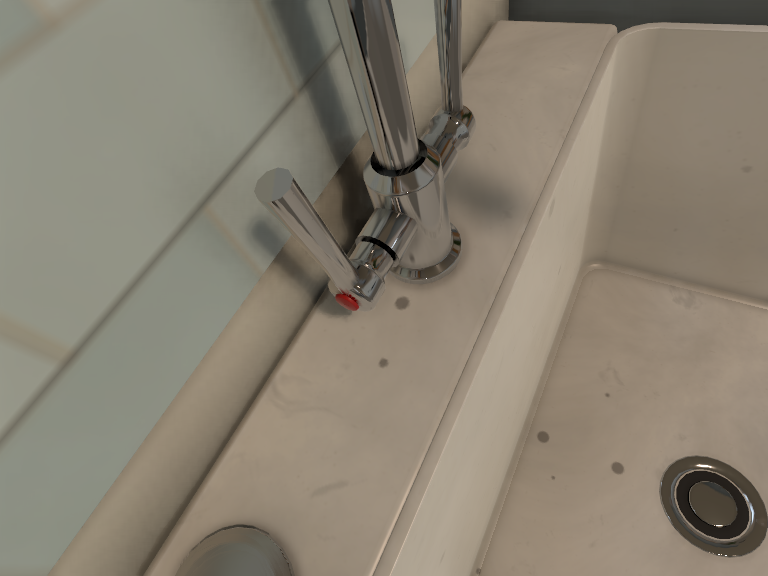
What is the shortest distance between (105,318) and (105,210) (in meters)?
0.041

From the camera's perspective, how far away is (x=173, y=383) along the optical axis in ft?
0.649

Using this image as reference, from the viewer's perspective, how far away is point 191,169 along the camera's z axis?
0.569 ft

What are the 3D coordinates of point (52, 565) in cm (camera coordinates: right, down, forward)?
(-13.2, 11.0, 17.1)

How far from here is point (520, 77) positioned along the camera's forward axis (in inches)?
14.30

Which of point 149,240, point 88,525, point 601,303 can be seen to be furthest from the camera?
point 601,303

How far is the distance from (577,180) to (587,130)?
42 millimetres

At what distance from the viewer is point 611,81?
38.5cm

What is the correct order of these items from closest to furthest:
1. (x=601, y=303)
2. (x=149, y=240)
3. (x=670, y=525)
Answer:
(x=149, y=240) < (x=670, y=525) < (x=601, y=303)

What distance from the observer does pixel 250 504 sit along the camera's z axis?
22.7cm

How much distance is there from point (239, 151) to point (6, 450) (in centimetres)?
13.9

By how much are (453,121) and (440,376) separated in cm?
15.1

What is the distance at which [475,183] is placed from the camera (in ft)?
1.022

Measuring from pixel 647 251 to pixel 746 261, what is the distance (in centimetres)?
9.8

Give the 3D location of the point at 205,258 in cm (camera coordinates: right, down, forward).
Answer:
(-8.0, -1.3, 19.3)

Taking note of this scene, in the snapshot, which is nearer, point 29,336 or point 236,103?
point 29,336

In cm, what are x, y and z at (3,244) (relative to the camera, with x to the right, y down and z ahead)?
(-11.2, -1.3, 12.7)

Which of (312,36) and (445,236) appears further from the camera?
(445,236)

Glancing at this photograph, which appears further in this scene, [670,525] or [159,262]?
[670,525]

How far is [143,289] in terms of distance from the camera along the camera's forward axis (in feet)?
0.560

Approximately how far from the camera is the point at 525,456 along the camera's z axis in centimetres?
49.2

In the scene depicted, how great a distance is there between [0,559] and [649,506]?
516 mm

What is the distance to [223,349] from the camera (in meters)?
0.228
